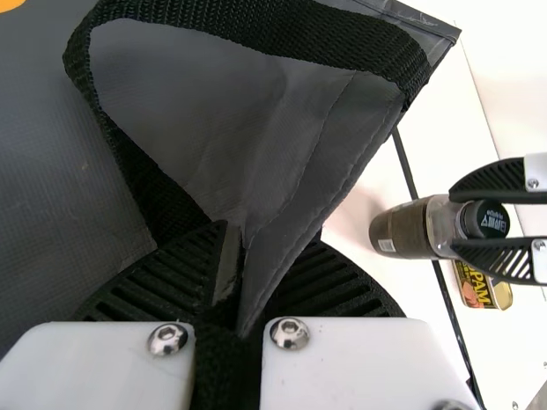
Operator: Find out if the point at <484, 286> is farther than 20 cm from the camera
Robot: Yes.
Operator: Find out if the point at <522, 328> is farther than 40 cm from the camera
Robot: Yes.
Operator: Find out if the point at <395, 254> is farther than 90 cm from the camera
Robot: No.
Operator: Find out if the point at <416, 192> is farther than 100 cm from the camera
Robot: No.
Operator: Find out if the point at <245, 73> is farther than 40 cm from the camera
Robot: No.
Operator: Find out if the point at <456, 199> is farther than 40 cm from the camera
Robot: No.
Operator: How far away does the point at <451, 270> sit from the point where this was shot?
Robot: 51.5 cm or so.
